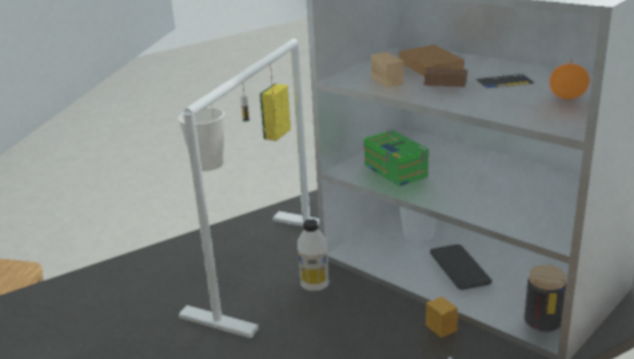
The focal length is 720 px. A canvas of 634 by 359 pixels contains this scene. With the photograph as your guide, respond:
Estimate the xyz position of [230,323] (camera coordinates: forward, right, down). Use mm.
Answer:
(1344, -163, 271)

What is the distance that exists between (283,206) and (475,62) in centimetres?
59.9

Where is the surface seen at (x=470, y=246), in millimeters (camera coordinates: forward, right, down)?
(1545, 318, 140)

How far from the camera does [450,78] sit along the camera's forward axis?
50.79 inches

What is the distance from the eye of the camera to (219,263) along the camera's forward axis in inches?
61.05

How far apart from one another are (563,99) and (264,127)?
1.867 ft

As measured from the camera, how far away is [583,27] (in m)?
1.29

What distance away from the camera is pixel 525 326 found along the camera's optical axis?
1306 mm

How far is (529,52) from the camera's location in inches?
53.99

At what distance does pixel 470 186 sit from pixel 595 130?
1.153 ft

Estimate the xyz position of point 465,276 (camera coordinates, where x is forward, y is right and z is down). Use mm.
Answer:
(1432, 285, 189)

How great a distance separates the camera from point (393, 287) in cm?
143.9

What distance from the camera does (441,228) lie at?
1612mm

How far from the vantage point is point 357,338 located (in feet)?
4.31

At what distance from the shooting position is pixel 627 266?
4.453 feet
